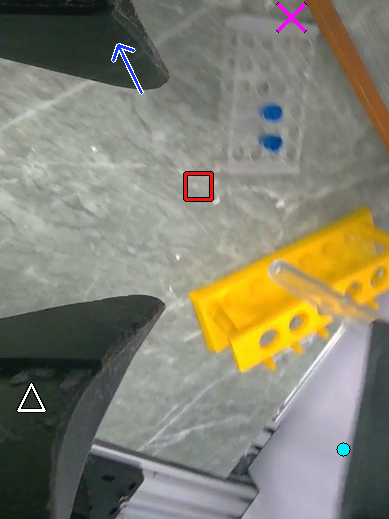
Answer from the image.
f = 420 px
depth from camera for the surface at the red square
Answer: Maybe 399 mm.
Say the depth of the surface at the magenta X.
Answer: I'd estimate 364 mm.
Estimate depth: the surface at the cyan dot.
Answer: 547 mm, roughly.
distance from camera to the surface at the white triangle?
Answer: Roughly 74 mm from the viewpoint.
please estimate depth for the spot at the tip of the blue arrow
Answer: Maybe 103 mm.
